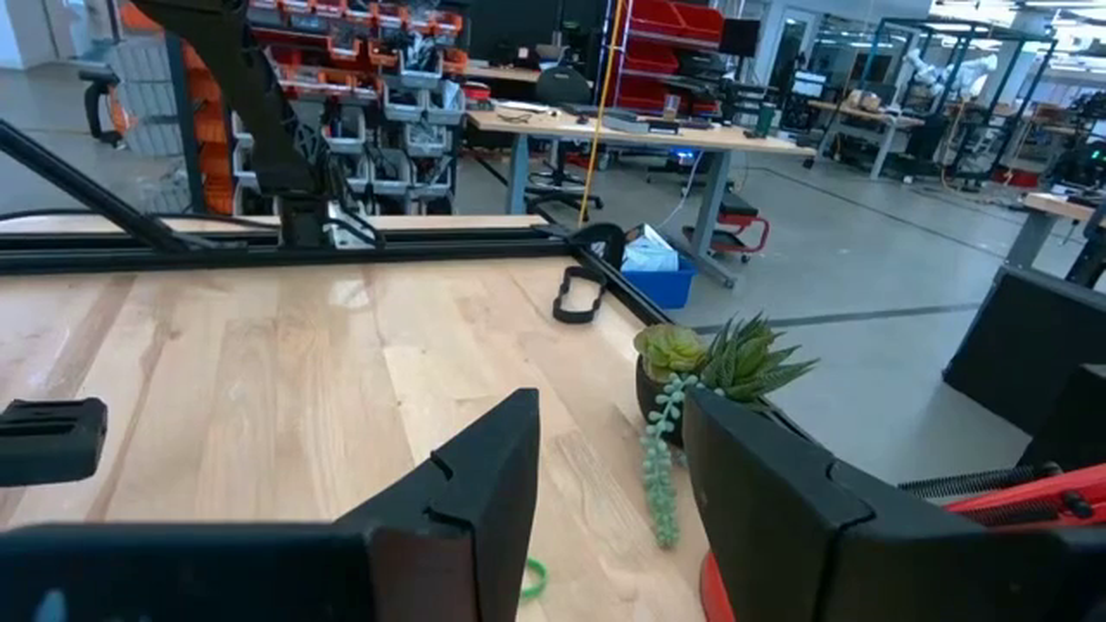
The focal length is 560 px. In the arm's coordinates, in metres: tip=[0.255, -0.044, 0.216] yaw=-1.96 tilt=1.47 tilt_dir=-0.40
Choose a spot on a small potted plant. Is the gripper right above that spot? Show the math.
Small potted plant: pixel (735, 365)
Going straight down, the gripper lands: below the picture
Gap right in the picture ≈ 0.143 m
Gap up in the picture ≈ 0.275 m
Picture right, in the arm's axes = (cos(yaw), sin(yaw)) = (cos(-1.96), sin(-1.96)) = (-0.379, -0.925)
Picture up, in the arm's axes = (-sin(yaw), cos(yaw)) = (0.925, -0.379)
Move = gap right × picture right + gap up × picture up = 0.143 × (-0.379, -0.925) + 0.275 × (0.925, -0.379) = (0.200, -0.237) m
New position = tip + move = (0.255, -0.044) + (0.200, -0.237) = (0.455, -0.281) m
Length of the move = √(0.200² + (-0.237)²) = 0.310 m
Lined up (within 0.02 m)? 0.310 ≥ 0.02, so no
